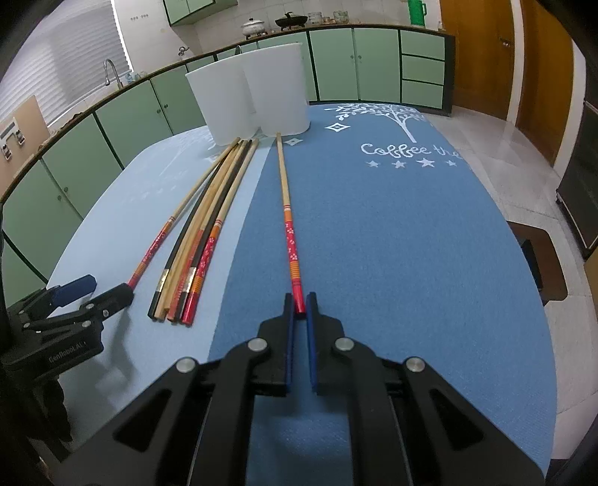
less depth (the spot at (383, 370) vs the spot at (290, 202)) = the spot at (383, 370)
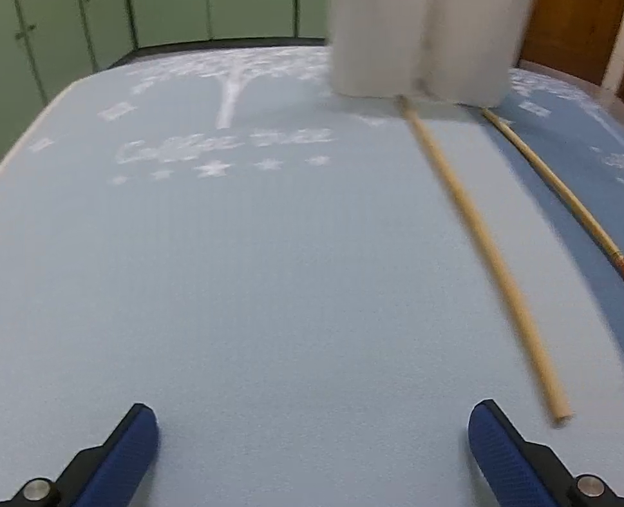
less depth (the spot at (241, 339) vs the spot at (575, 89)) = the spot at (241, 339)
